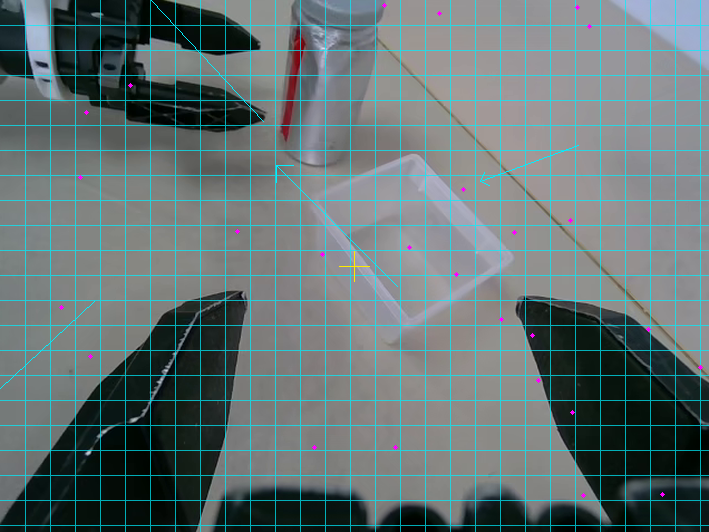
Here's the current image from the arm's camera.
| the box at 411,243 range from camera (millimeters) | 287 |
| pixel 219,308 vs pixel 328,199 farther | pixel 328,199 |
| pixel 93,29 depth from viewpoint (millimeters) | 217 |
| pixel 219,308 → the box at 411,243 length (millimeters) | 213 |
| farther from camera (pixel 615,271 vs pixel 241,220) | pixel 615,271 |
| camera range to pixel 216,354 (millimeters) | 83 |
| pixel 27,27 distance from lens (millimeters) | 205 |
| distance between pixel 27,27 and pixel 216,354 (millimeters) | 220 |
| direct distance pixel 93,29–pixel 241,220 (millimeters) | 122 |
